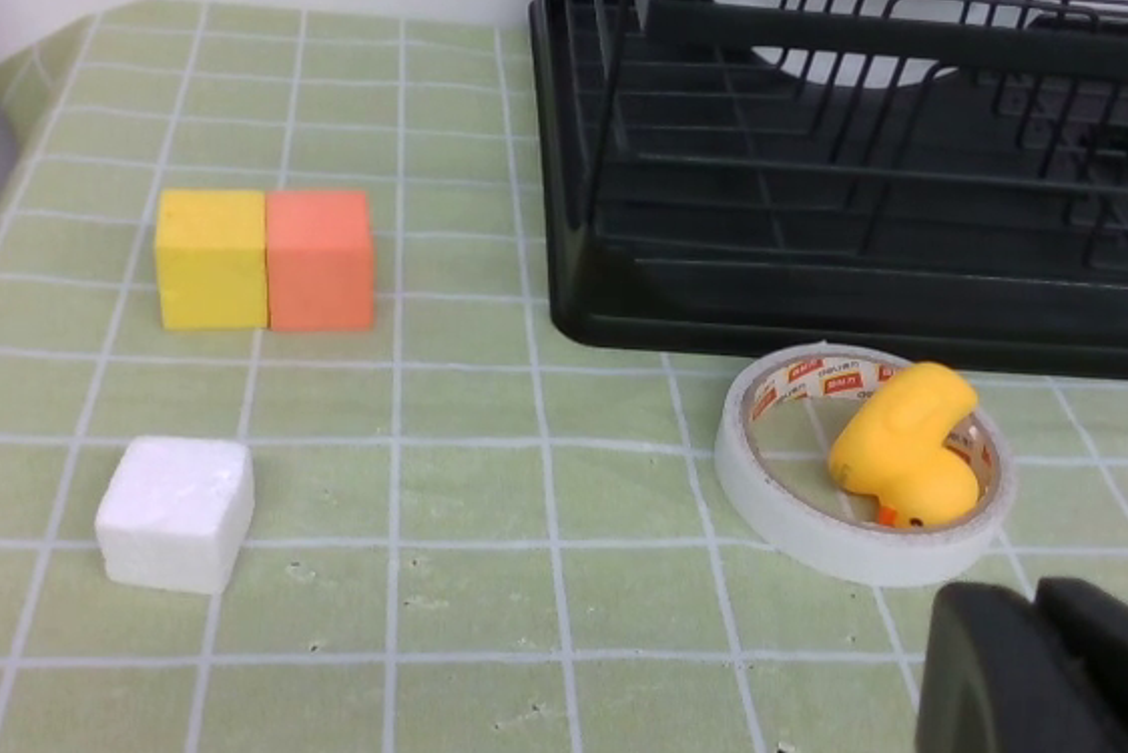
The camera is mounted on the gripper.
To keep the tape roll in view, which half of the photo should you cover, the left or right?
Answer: Left.
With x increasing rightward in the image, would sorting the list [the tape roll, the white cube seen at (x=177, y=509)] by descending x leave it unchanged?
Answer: Yes.
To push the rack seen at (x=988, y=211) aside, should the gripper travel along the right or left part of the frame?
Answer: Right.
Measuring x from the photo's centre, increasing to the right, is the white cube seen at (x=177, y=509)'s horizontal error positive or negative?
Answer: Negative.
